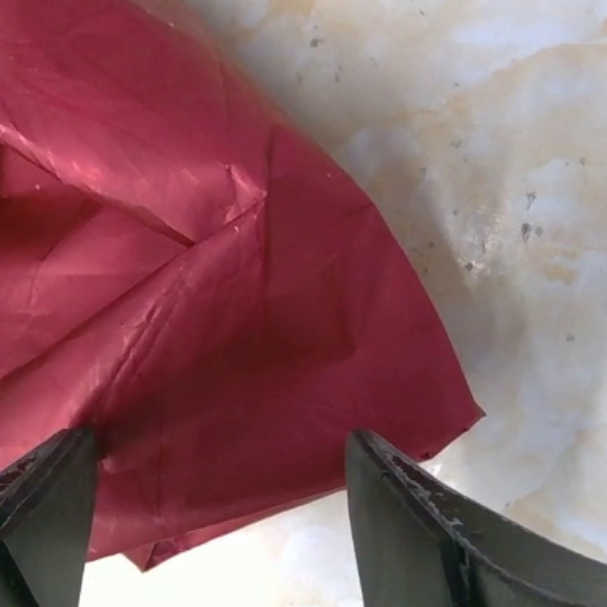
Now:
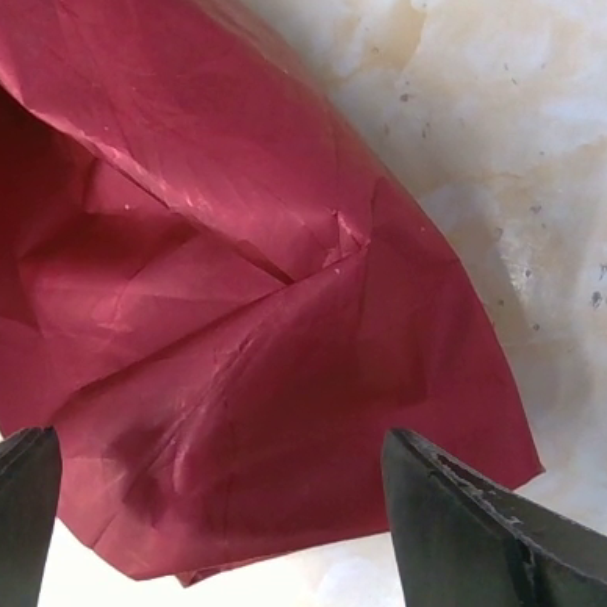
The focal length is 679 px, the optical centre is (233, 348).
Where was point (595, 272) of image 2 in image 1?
[522, 203]
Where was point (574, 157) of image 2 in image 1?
[489, 84]
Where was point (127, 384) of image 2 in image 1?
[45, 368]
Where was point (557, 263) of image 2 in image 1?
[483, 198]
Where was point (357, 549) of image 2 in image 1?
[312, 517]
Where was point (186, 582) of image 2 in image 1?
[144, 565]
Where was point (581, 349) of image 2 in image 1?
[515, 285]
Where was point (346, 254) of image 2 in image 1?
[244, 209]
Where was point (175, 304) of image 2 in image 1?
[90, 280]
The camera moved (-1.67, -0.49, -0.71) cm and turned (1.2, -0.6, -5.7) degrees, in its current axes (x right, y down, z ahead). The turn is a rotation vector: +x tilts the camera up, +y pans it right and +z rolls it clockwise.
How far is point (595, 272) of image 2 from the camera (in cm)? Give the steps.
Same point in image 1: (522, 203)
Lens distortion: small
Corrected for the turn = (522, 203) rotated by (-1.2, 0.6, 5.7) degrees = (542, 247)
Disparity in x = 542 - 595 = -53 px
Pixels from centre = 542 - 233 = 309 px
Depth = (focal length × move right - pixels from centre × move ahead) / disparity = (679 × (-1.67) - 309 × (-0.71)) / (-53) = (-1133.93 - (-219.39)) / (-53) = -914.54 / (-53) = 17.3 cm
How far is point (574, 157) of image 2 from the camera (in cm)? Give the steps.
Same point in image 1: (489, 84)
Lens distortion: small
Corrected for the turn = (489, 84) rotated by (-1.2, 0.6, 5.7) degrees = (519, 126)
Disparity in x = 519 - 574 = -55 px
Pixels from centre = 519 - 233 = 286 px
Depth = (focal length × move right - pixels from centre × move ahead) / disparity = (679 × (-1.67) - 286 × (-0.71)) / (-55) = (-1133.93 - (-203.06)) / (-55) = -930.87 / (-55) = 16.9 cm
